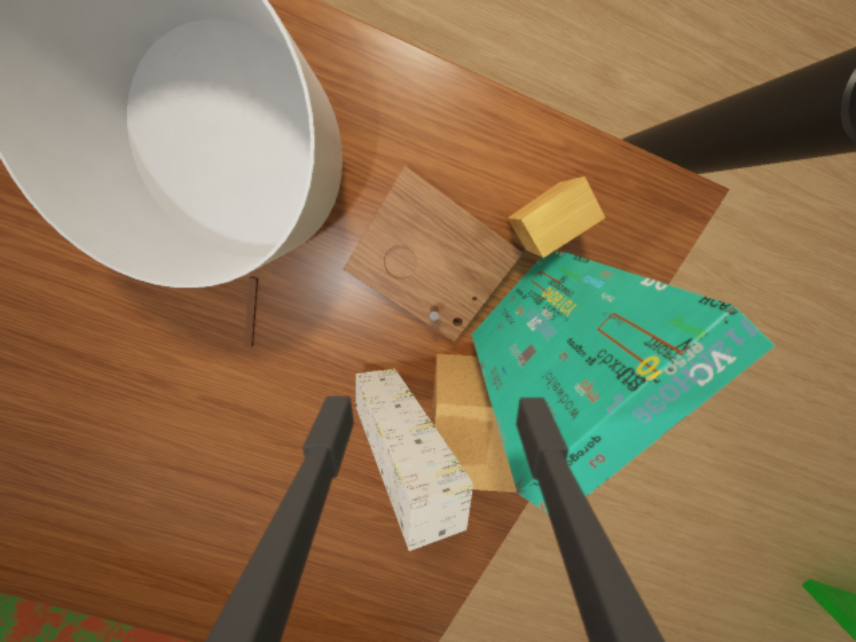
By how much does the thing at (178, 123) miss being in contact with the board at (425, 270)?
4.0 cm
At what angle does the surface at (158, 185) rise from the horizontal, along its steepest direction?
0 deg
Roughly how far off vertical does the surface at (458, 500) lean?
65 deg
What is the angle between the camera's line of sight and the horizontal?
71 deg
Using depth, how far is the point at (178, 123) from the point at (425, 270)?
27.2 cm
